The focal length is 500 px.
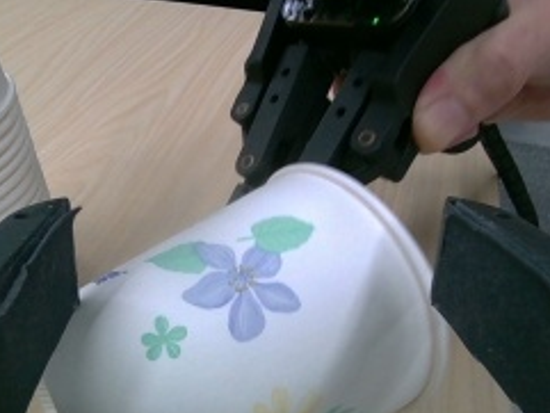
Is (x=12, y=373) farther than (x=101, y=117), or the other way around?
(x=101, y=117)

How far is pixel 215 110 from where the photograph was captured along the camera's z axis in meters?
0.363

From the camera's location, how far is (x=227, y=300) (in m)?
0.093

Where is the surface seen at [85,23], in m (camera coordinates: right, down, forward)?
(-0.193, -0.187, 0.480)

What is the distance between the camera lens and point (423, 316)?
105 millimetres

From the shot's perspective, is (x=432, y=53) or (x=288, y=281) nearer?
(x=288, y=281)

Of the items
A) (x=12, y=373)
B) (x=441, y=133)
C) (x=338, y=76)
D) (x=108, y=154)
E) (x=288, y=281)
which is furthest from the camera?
(x=108, y=154)

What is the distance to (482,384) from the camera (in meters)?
0.213

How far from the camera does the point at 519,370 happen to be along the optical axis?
8.0 centimetres

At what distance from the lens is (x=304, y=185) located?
11.1 cm

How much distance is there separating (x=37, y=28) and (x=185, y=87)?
0.674 ft

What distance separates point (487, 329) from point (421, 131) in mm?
74

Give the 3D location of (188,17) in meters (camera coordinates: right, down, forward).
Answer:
(-0.091, -0.198, 0.505)

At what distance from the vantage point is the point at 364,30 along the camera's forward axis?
0.501ft

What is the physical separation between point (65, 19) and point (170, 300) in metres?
0.493

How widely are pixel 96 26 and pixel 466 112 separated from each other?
0.435 metres

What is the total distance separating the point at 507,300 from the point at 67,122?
12.94 inches

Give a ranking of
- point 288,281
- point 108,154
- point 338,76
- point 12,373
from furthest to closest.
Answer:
1. point 108,154
2. point 338,76
3. point 288,281
4. point 12,373

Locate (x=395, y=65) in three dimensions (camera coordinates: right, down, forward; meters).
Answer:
(0.033, -0.040, 0.143)

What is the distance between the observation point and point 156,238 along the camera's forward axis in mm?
260

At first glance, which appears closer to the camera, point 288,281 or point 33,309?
point 33,309

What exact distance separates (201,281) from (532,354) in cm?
5.4

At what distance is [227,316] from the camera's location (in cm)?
9.7
